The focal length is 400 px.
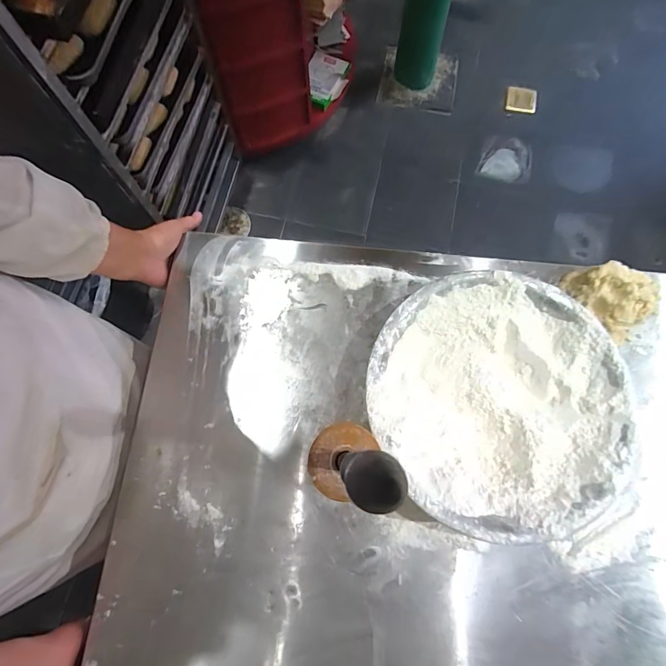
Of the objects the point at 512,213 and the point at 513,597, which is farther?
the point at 512,213

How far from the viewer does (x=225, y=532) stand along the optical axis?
1.503 ft

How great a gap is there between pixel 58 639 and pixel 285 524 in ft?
0.847

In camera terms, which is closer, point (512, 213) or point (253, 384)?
point (253, 384)

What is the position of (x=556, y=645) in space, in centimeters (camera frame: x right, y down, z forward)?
(24.3, 33.8, 43.2)

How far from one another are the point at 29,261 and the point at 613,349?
60.5 cm

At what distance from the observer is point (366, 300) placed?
1.767ft

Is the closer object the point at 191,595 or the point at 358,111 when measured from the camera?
the point at 191,595

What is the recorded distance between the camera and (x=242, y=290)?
54.0 cm

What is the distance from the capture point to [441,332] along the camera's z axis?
0.469m

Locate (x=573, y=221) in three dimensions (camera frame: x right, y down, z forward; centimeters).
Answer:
(102.0, -47.2, 168.8)

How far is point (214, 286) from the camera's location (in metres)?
0.543

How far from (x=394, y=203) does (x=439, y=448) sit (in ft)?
4.149

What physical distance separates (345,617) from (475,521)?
0.608 feet

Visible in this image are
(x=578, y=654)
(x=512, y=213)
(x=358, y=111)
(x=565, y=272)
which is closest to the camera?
(x=578, y=654)

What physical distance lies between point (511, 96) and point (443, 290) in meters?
1.568

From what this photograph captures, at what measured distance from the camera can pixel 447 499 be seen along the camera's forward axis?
400mm

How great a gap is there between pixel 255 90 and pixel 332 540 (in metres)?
1.261

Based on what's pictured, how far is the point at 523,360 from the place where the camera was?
467 millimetres

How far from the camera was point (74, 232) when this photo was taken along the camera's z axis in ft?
1.314

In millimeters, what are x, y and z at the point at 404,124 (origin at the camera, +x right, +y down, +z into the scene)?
(282, -826, 1580)

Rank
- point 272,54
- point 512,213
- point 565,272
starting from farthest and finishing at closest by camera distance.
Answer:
point 512,213
point 272,54
point 565,272

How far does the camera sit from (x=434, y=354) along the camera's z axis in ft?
1.535
